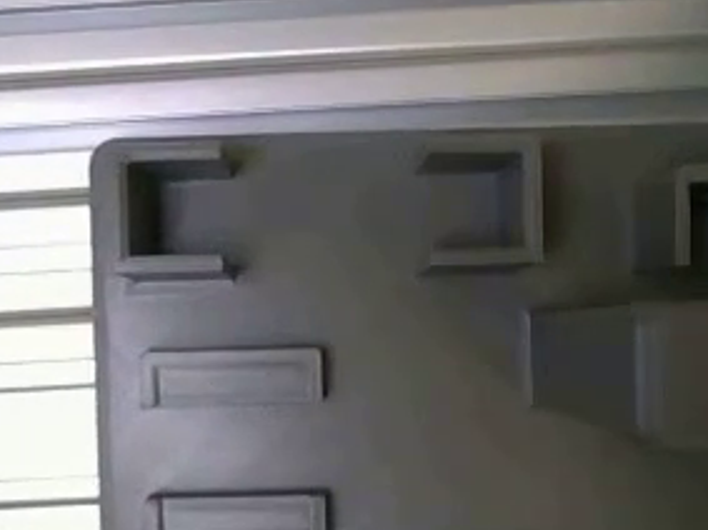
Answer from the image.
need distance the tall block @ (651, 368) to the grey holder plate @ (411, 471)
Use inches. 5.6 in
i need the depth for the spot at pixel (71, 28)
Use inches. 13.3 in
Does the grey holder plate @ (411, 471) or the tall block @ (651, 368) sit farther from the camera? the grey holder plate
